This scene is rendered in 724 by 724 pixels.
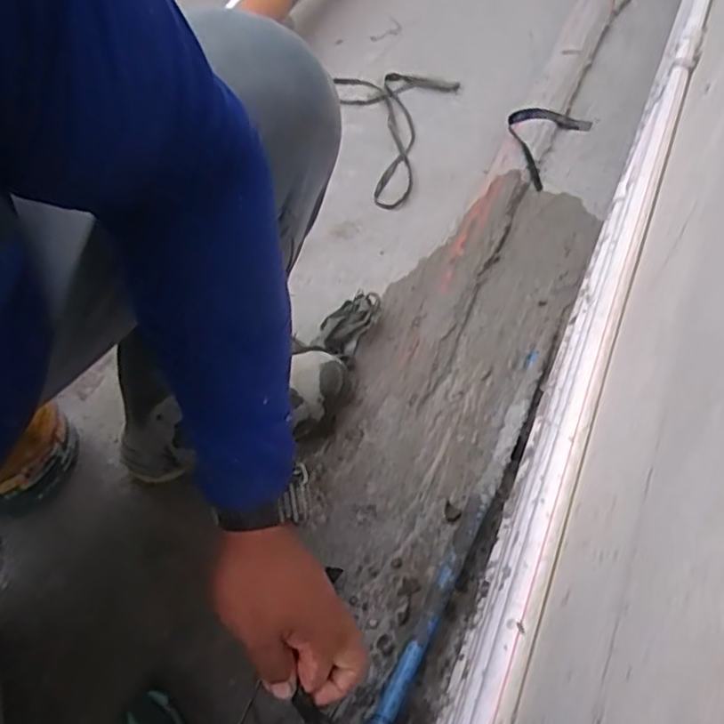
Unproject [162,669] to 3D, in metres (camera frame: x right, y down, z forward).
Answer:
(-0.203, 0.313, 0.653)

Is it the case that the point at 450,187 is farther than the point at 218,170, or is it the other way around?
the point at 450,187

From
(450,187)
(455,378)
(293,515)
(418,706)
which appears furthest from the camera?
(450,187)

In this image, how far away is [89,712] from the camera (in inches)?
24.96

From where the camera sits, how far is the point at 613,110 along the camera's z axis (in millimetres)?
1219

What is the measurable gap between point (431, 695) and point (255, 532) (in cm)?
36.7

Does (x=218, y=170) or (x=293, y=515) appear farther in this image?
(x=293, y=515)

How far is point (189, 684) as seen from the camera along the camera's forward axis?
2.112ft

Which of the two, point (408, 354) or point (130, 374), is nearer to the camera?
point (130, 374)

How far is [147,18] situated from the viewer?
272mm

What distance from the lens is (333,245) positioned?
3.350ft

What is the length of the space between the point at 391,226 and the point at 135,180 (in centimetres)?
77.1

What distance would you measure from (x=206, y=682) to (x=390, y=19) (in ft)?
4.165

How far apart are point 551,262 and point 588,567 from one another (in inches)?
27.11

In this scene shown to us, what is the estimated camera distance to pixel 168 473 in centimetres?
74.6

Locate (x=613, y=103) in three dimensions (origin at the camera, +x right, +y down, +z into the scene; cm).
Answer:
(48.5, -49.9, 123.7)

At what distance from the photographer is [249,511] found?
0.415 meters

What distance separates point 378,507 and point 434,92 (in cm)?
82.8

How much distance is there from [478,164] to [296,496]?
83.8 cm

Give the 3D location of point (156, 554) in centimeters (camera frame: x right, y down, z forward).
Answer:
(-23.2, 21.8, 72.4)

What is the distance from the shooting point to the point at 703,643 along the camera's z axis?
19.1cm

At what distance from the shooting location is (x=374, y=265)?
0.992m

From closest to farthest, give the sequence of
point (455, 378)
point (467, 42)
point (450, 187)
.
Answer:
point (455, 378) < point (450, 187) < point (467, 42)
